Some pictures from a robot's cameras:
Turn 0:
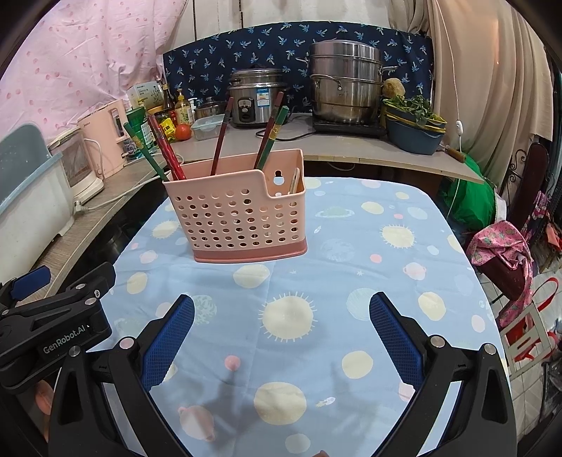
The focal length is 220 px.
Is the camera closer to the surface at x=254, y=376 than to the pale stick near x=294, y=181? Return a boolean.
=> true
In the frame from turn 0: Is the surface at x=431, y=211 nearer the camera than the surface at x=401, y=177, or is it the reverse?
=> the surface at x=431, y=211
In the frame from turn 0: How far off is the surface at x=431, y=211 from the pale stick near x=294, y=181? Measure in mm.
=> 332 mm
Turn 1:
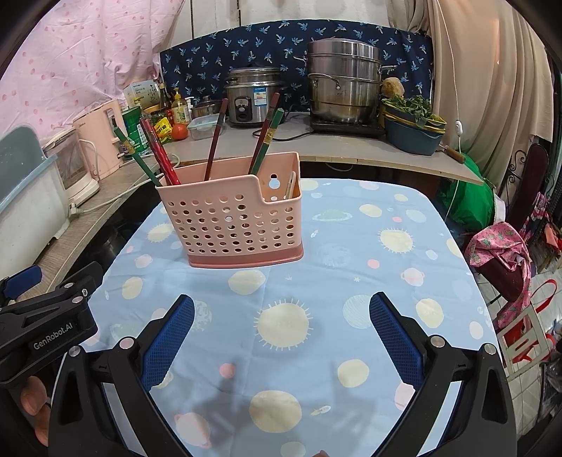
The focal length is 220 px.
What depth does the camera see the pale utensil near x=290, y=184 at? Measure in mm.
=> 299 mm
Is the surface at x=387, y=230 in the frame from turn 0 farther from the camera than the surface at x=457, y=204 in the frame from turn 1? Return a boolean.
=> false
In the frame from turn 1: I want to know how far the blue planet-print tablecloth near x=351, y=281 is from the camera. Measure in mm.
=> 288 mm
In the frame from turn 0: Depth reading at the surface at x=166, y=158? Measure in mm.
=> 267 mm
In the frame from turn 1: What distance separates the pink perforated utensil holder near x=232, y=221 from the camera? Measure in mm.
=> 273 mm
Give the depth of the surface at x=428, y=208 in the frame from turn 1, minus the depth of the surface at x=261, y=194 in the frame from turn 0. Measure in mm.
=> 153 mm
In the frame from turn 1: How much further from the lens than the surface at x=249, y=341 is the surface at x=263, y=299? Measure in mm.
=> 42 mm
